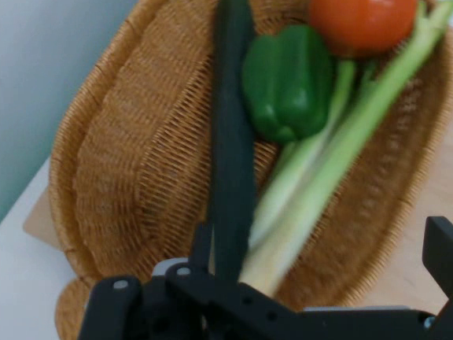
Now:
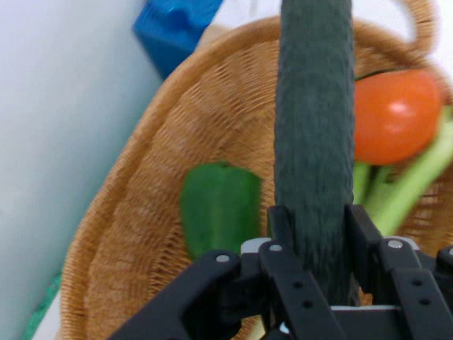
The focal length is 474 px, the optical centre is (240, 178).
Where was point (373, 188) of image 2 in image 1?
[354, 90]
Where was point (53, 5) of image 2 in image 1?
out of view
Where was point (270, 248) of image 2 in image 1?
on the gripper
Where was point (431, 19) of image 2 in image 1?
out of view
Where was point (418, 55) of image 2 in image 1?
out of view
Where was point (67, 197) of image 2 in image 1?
[48, 124]
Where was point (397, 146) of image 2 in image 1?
[380, 37]
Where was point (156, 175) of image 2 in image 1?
[145, 72]
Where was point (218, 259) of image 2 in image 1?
on the gripper
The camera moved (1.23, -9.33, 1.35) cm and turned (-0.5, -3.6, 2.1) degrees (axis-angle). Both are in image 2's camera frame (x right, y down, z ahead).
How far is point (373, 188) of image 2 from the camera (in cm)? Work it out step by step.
Same point in image 1: (354, 90)
Lens distortion: small
Without the rotation = (354, 90) rotated by (0.5, 3.6, -2.1) degrees = (383, 79)
Parallax in y = 79 - 188 = -109 px
Pixels from centre = 79 - 178 = -99 px
Depth = (focal length * move down - pixels from centre * move ahead) / parallax = (474 * (-9.33) - (-99) * 1.35) / (-109) = (-4422.42 - (-133.65)) / (-109) = -4288.77 / (-109) = 39.3 cm
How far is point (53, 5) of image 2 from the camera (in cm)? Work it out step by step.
Same point in image 1: out of view, so can't triangulate
Depth ~ 52.9 cm
